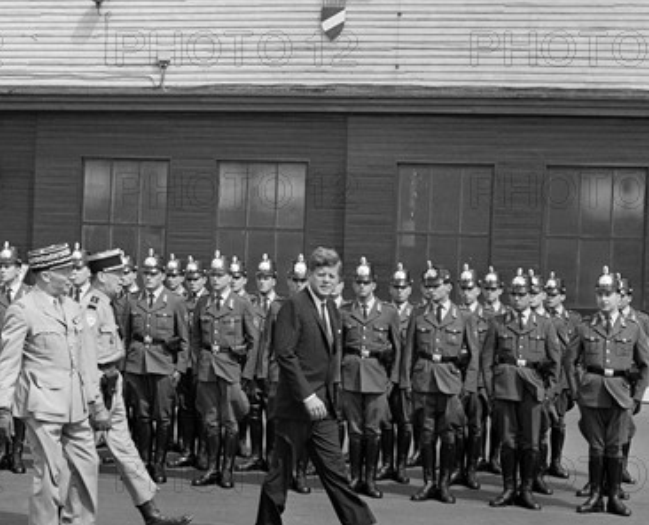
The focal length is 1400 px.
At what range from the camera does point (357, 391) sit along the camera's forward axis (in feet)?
41.1

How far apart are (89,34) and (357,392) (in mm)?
14122

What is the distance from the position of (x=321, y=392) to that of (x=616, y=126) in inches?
550

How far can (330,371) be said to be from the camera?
9.57 m

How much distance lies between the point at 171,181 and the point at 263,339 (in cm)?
1077

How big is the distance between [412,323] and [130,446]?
3928 millimetres

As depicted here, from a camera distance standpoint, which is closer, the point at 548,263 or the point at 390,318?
the point at 390,318

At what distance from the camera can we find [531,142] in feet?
73.8

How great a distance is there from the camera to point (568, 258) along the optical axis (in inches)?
874

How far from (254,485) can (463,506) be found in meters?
2.09

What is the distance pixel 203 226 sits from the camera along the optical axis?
76.8ft

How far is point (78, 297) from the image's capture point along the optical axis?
10.8m

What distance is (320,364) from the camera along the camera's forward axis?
9483 millimetres

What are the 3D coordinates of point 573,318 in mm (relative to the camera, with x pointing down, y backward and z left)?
(596, -14920, -2651)

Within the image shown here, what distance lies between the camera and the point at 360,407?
12527mm

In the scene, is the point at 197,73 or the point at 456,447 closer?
the point at 456,447

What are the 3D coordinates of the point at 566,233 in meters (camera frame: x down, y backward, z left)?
(-0.46, -22.23, -3.83)

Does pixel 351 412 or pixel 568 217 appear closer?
pixel 351 412

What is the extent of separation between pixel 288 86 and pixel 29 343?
1532 centimetres

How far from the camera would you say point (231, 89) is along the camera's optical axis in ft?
77.7

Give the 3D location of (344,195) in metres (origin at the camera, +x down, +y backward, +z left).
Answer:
(-1.09, -23.03, -0.33)
